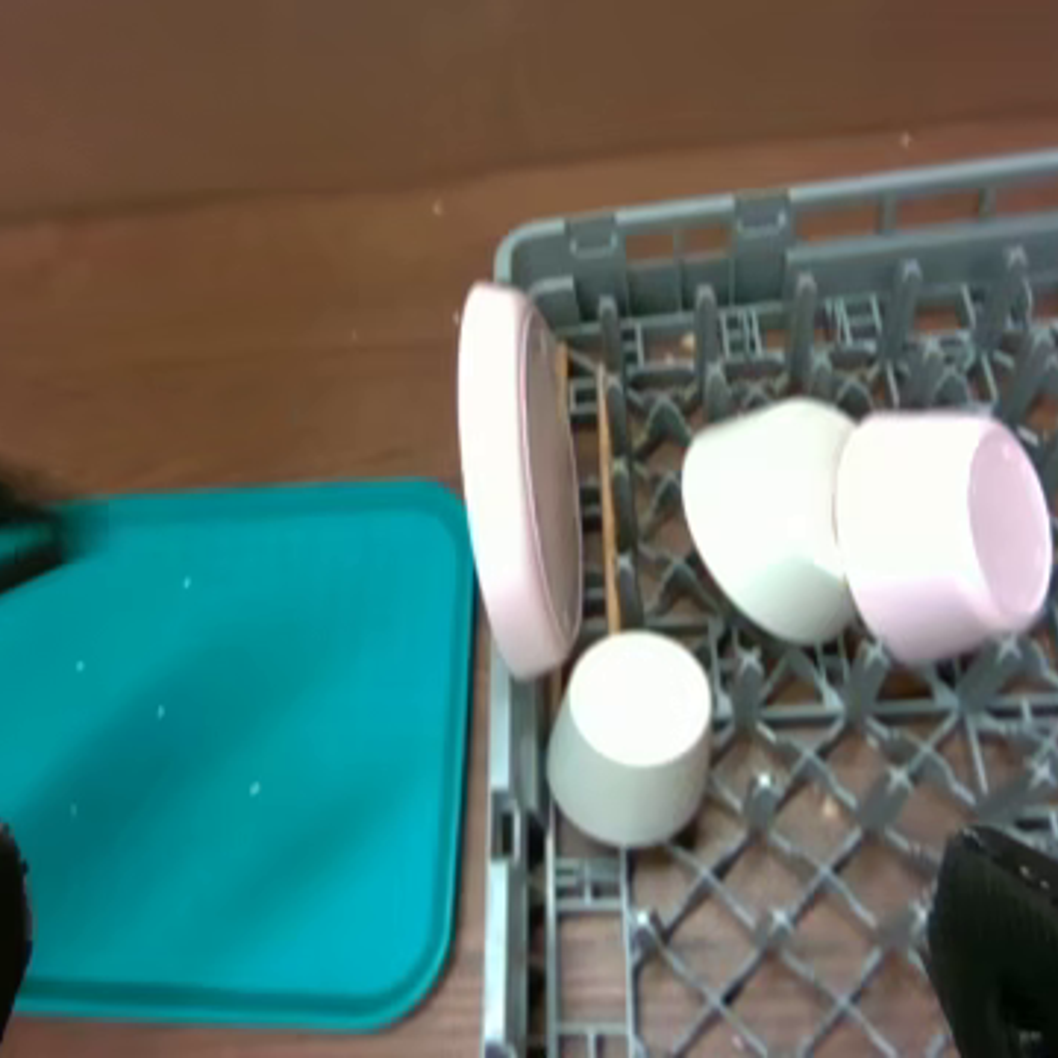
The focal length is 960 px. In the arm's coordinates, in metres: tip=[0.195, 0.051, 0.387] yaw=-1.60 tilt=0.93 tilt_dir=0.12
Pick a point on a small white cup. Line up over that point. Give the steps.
Small white cup: pixel (639, 695)
Where the gripper would land: (645, 997)
Error right in the picture: about 0.010 m
Error up in the picture: about 0.105 m
Picture right, in the arm's axes = (cos(yaw), sin(yaw)) = (cos(-1.60), sin(-1.60)) = (-0.029, -1.000)
Picture up, in the arm's axes = (-sin(yaw), cos(yaw)) = (1.000, -0.029)
Move = error right * picture right + error up * picture up = 0.010 * (-0.029, -1.000) + 0.105 * (1.000, -0.029) = (0.105, -0.013) m
New position = tip + move = (0.195, 0.051) + (0.105, -0.013) = (0.300, 0.038) m
Length of the move = sqrt(0.105^2 + (-0.013)^2) = 0.106 m
Lined up already (within 0.02 m)? 0.106 >= 0.02, so no
